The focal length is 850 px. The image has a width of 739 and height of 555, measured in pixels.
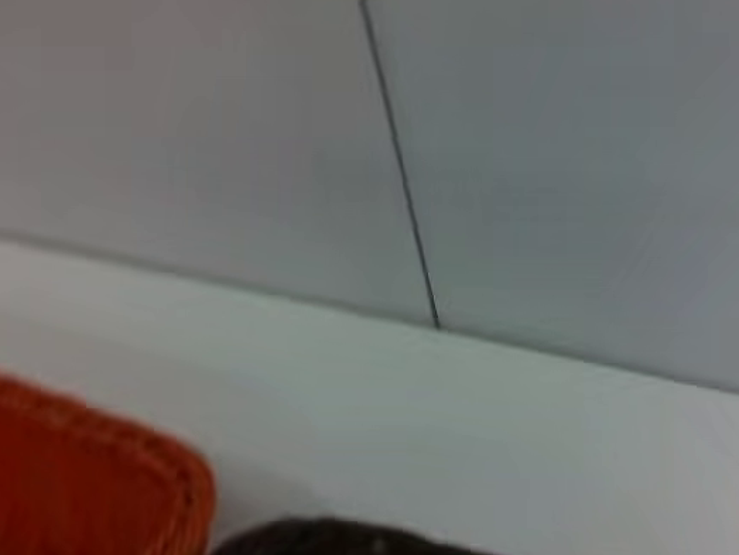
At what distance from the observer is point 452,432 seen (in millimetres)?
418

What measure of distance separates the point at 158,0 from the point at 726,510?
337 millimetres

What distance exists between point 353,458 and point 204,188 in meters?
0.172

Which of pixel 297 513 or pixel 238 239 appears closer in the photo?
pixel 297 513

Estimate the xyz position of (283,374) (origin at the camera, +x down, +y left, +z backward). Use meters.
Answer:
(0.053, 0.047, -0.467)

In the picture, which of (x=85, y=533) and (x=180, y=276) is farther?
(x=180, y=276)

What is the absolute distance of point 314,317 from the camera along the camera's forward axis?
0.495 m

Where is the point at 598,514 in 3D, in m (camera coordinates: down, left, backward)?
(0.104, -0.101, -0.371)

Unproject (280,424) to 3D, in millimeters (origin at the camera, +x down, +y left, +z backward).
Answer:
(76, 46, -442)

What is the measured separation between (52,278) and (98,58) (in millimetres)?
181

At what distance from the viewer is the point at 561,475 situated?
389 millimetres

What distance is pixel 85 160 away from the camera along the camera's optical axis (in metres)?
0.505

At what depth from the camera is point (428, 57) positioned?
35.6 centimetres

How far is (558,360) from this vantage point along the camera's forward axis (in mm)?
439

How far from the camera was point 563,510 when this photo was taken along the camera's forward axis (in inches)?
14.81

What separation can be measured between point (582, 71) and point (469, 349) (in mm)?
174

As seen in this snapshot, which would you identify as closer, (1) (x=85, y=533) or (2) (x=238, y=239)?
(1) (x=85, y=533)

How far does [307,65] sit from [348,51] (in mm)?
24

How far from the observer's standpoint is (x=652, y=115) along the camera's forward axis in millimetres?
330

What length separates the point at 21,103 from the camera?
491mm

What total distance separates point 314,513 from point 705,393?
0.195 metres
